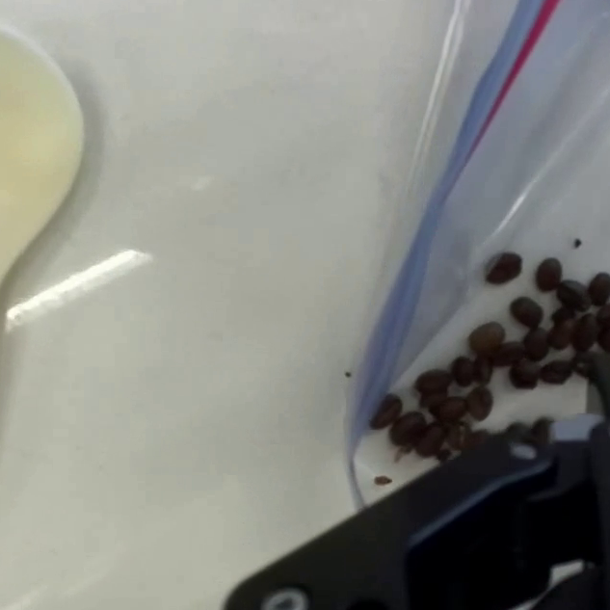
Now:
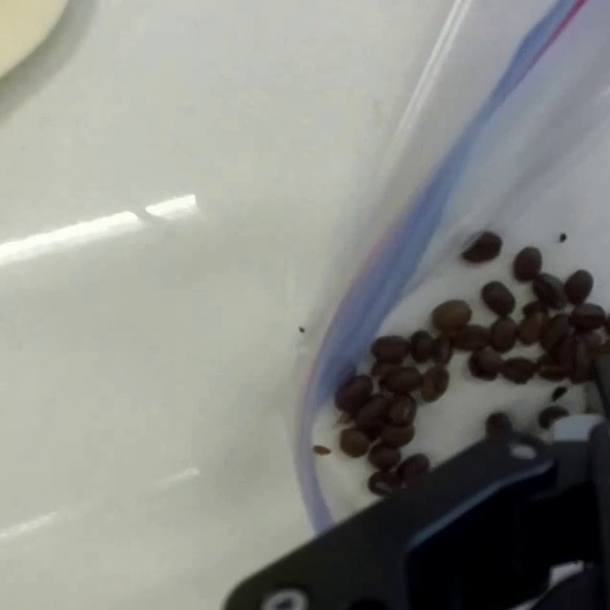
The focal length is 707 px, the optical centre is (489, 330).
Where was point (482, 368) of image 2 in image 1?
[522, 379]
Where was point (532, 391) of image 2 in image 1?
[572, 389]
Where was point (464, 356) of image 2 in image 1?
[503, 371]
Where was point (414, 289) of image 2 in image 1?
[448, 319]
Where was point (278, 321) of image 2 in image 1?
[329, 379]
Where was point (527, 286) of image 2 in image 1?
[552, 295]
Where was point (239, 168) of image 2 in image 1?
[268, 249]
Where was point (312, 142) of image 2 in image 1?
[330, 210]
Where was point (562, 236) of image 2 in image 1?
[577, 242]
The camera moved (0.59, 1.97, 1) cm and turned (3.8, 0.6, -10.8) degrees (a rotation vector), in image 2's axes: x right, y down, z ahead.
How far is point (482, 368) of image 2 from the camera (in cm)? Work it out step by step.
Match in image 1: (522, 379)
Lens distortion: small
With the camera's turn undone = (522, 379) rotated by (-3.8, -0.6, 10.8) degrees = (501, 431)
Parallax in y = 431 − 368 = 63 px
Pixels from centre = 431 − 330 = 101 px
Depth = (focal length × move down − pixels from centre × move ahead) ÷ parallax = (707 × 1.97 − 101 × 1) ÷ 63 = (1392.79 − 101) ÷ 63 = 1291.79 ÷ 63 = 20.5 cm
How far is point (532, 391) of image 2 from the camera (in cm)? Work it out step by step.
Match in image 1: (572, 389)
Lens distortion: small
With the camera's turn undone = (572, 389) rotated by (-3.8, -0.6, 10.8) degrees = (548, 450)
Parallax in y = 450 − 391 = 59 px
Pixels from centre = 450 − 330 = 120 px
Depth = (focal length × move down − pixels from centre × move ahead) ÷ parallax = (707 × 1.97 − 120 × 1) ÷ 59 = (1392.79 − 120) ÷ 59 = 1272.79 ÷ 59 = 21.6 cm
